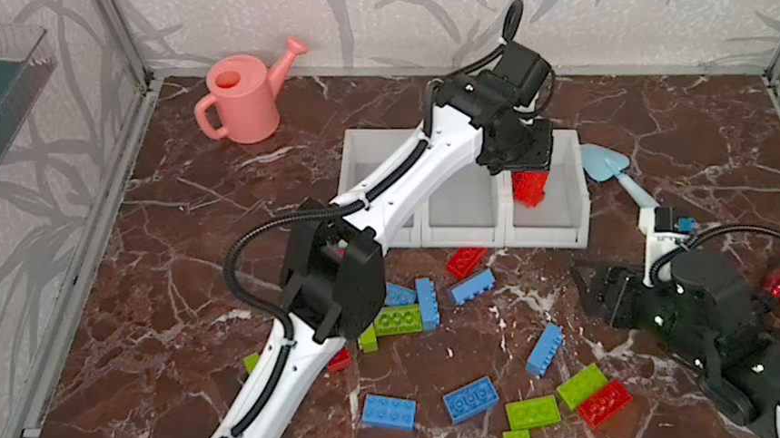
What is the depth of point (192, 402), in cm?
86.3
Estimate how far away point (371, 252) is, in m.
0.60
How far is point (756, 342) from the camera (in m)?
0.65
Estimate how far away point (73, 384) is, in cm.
87.6
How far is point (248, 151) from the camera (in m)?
1.12
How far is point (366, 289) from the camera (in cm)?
61.4
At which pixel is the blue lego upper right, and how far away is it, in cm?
(485, 281), 93.6 cm
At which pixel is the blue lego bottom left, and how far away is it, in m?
(379, 411), 0.835 m
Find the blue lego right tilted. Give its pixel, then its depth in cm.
(550, 339), 88.1 cm
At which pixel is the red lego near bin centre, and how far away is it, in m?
(464, 263), 0.960 m
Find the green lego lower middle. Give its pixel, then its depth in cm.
(538, 413), 84.0 cm
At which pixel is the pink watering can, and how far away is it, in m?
(246, 94), 1.056 m
